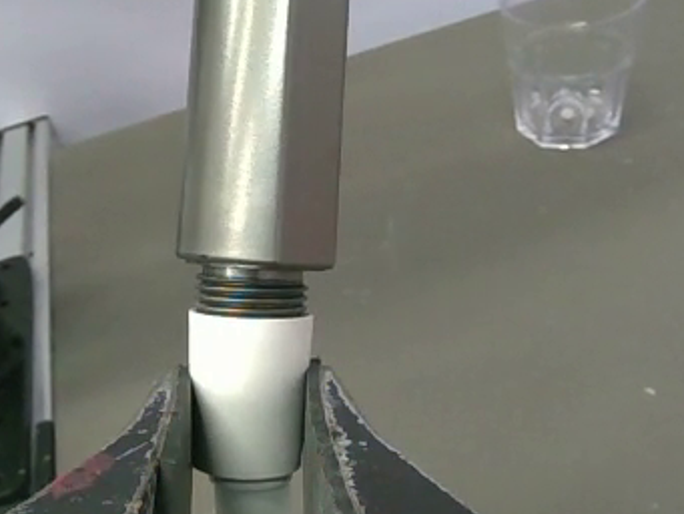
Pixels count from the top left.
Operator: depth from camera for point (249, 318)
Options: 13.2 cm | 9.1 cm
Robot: 13.2 cm
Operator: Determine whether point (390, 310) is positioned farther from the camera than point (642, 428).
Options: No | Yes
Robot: Yes
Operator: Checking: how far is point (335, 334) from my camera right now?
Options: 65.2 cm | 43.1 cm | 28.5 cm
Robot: 43.1 cm
